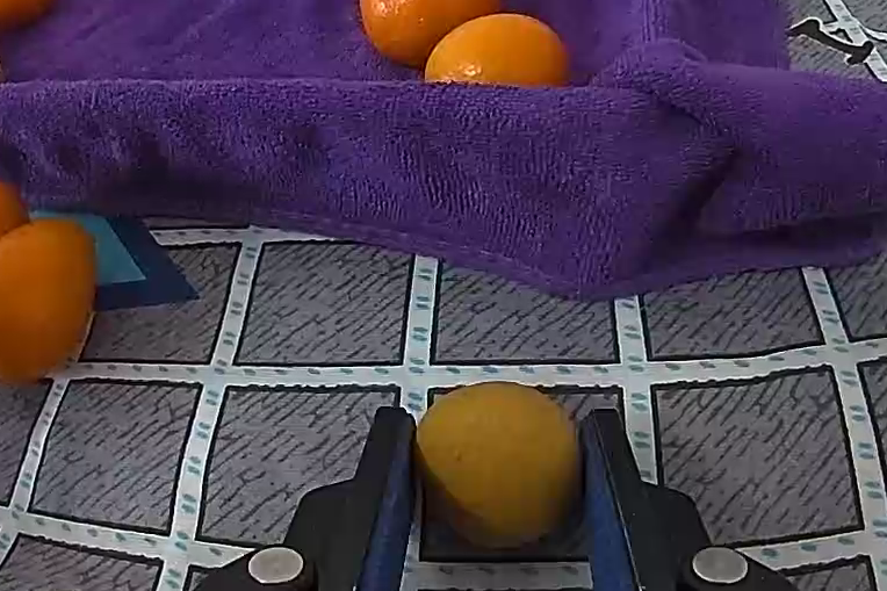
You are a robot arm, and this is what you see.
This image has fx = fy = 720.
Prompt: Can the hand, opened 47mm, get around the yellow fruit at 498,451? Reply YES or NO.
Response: YES

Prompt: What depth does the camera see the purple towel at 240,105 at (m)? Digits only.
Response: 0.144

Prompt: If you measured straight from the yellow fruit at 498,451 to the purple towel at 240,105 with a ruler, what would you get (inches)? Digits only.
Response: 3.6

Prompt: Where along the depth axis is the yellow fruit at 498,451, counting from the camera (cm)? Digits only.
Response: 10.3

